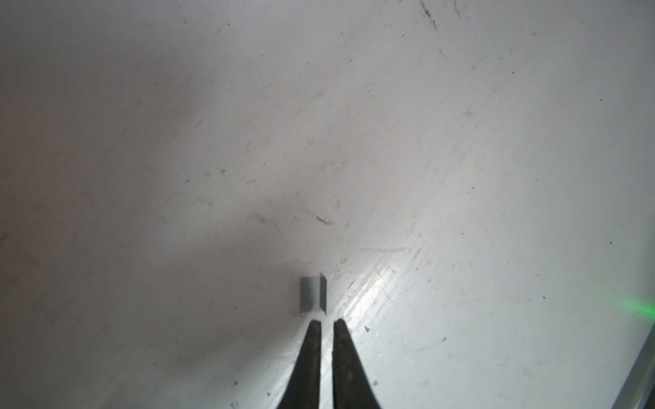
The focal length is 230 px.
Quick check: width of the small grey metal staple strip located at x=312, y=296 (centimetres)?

Approx. 1.4 cm

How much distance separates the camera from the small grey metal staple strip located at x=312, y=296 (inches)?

Approx. 4.6 in

